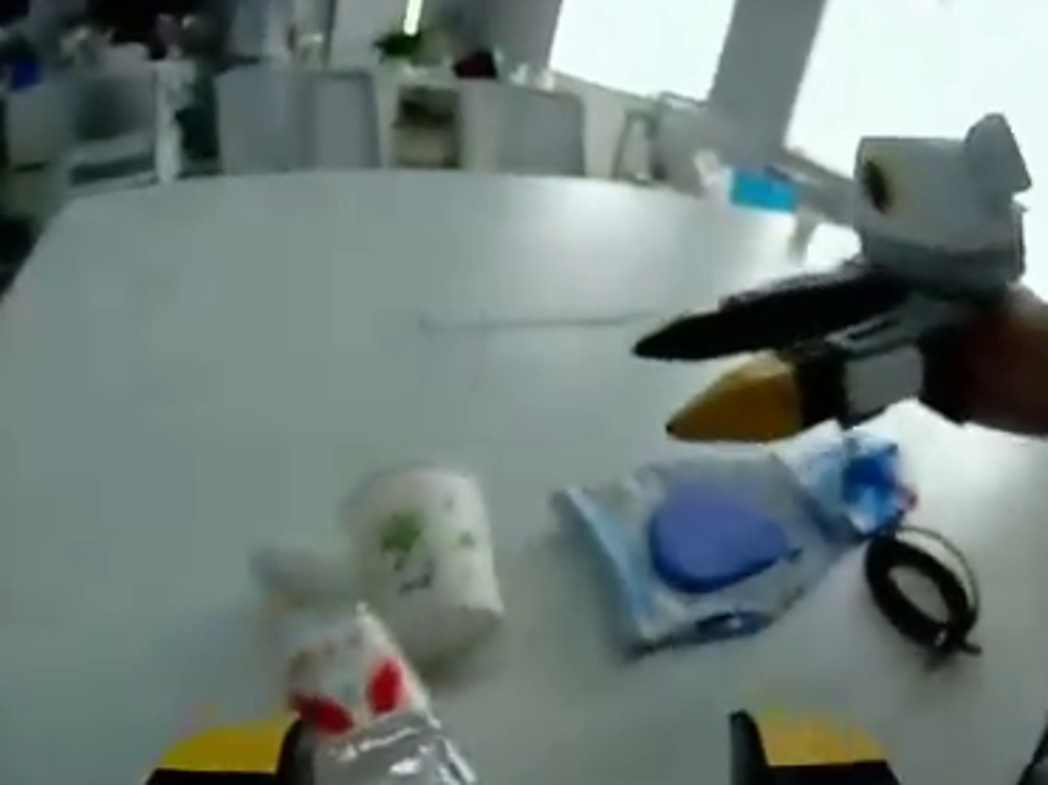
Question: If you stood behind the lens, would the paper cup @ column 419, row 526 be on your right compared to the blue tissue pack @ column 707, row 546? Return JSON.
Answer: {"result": "no"}

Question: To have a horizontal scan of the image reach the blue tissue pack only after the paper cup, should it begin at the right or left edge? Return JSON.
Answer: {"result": "left"}

